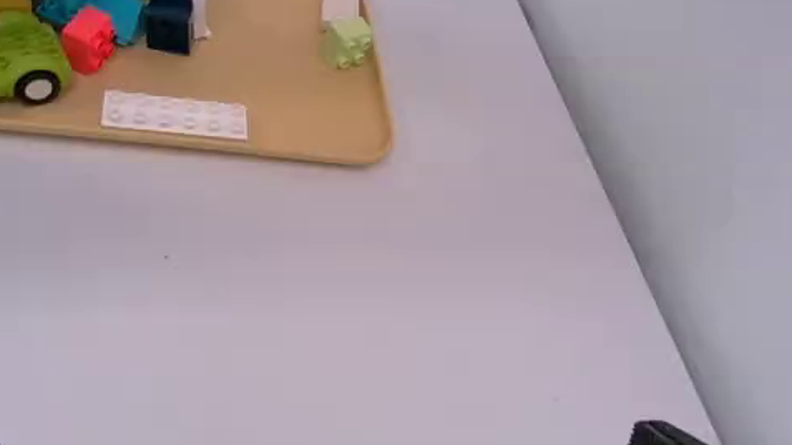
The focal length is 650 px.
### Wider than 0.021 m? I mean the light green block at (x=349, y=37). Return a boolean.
true

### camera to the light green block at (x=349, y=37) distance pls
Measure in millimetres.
500

